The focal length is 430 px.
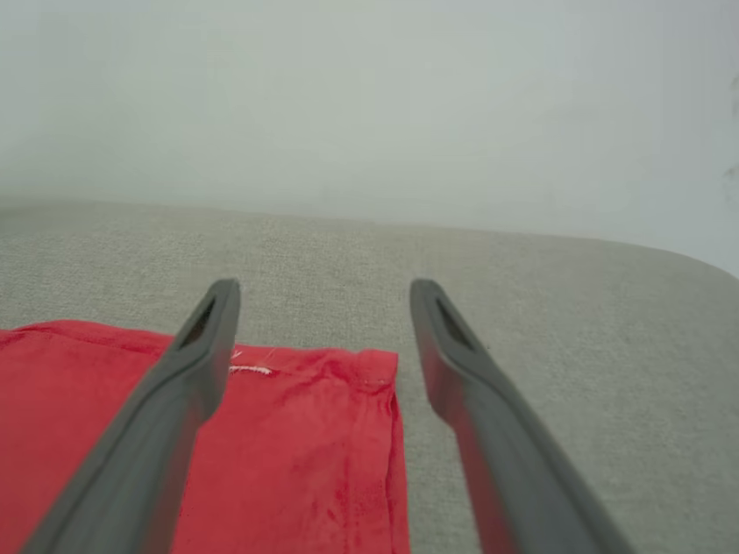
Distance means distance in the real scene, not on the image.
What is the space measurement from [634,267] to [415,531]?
287mm

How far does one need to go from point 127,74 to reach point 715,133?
65.7 centimetres

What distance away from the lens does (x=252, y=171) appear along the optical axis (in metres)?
0.526

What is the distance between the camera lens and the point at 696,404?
0.249m

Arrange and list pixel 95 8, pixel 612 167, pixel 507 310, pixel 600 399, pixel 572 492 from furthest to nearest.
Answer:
pixel 612 167 > pixel 95 8 > pixel 507 310 > pixel 600 399 > pixel 572 492

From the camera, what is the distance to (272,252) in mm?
321

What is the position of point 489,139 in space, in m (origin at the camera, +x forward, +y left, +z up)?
(0.501, -0.134, 0.155)

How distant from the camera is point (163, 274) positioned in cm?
28.2

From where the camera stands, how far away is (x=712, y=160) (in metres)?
0.513

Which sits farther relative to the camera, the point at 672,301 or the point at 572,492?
the point at 672,301

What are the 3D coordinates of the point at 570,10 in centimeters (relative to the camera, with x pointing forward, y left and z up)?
(42.7, -19.3, 25.7)

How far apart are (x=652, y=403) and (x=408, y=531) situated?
6.11 inches

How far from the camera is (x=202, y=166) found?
0.522 metres

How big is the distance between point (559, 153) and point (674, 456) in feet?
1.227

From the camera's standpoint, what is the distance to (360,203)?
0.551 metres

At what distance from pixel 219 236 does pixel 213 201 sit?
0.239 meters

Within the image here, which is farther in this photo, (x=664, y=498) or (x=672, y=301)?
(x=672, y=301)

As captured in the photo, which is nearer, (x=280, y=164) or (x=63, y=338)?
(x=63, y=338)

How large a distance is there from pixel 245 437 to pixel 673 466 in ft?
0.654

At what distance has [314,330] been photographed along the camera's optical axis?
0.253 metres

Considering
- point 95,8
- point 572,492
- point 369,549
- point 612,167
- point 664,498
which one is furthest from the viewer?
point 612,167

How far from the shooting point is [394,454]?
19.6 centimetres

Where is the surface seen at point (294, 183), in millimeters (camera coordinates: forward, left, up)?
(535, 95, 119)
